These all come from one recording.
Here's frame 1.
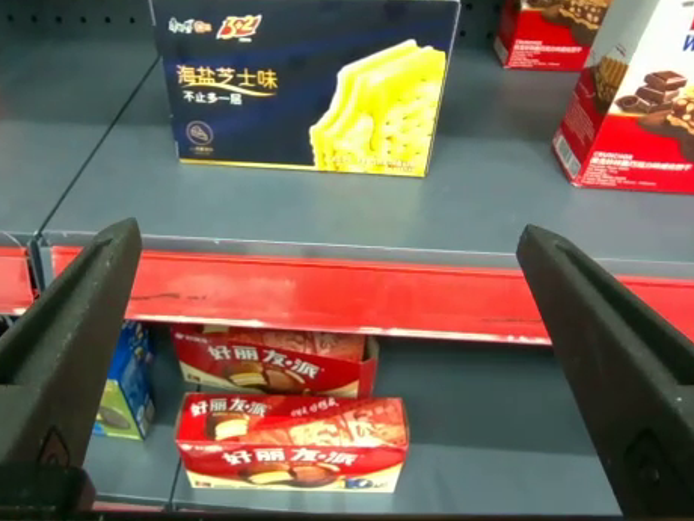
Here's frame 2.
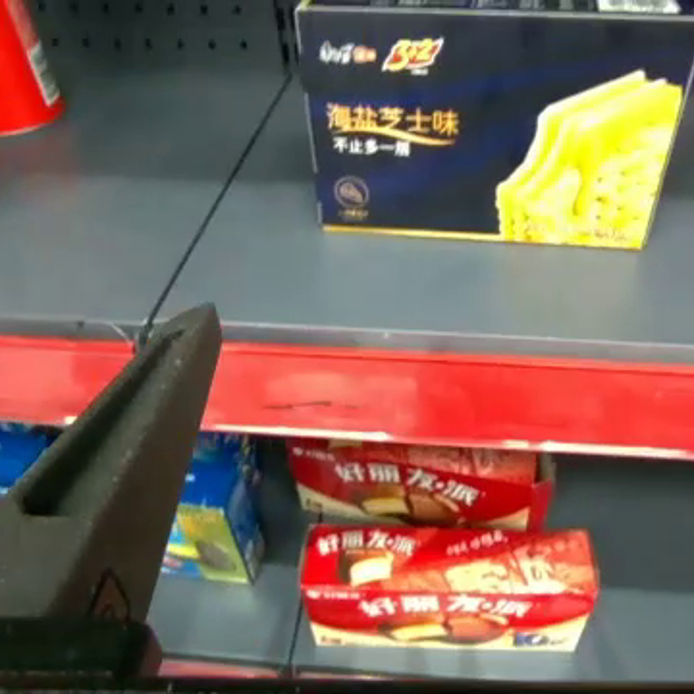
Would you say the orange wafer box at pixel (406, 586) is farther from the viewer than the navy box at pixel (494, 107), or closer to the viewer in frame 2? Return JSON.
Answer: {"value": "farther"}
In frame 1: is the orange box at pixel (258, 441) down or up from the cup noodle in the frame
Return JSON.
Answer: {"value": "down"}
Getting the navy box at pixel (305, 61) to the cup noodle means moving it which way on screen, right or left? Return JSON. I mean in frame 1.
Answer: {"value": "right"}
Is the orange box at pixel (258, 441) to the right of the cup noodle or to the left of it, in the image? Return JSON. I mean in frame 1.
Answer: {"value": "left"}
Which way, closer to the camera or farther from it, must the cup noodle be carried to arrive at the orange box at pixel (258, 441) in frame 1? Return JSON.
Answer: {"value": "farther"}
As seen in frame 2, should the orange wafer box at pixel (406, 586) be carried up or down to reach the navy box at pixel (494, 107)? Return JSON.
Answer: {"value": "up"}
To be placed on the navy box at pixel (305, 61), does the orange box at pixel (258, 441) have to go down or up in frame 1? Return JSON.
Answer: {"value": "up"}
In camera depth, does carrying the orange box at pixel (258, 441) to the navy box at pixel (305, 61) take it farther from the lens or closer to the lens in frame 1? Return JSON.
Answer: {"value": "closer"}
